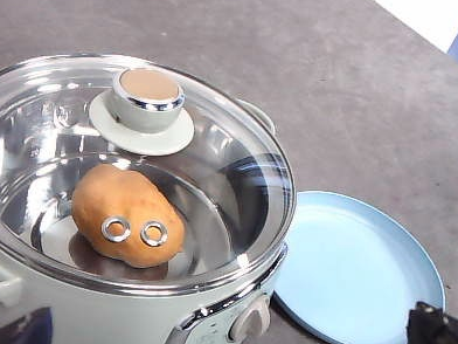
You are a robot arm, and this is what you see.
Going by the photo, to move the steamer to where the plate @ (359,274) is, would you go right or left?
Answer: right
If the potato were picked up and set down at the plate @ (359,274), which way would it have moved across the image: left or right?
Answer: right
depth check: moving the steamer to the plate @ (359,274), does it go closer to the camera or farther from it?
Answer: farther
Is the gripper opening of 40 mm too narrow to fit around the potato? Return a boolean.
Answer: true
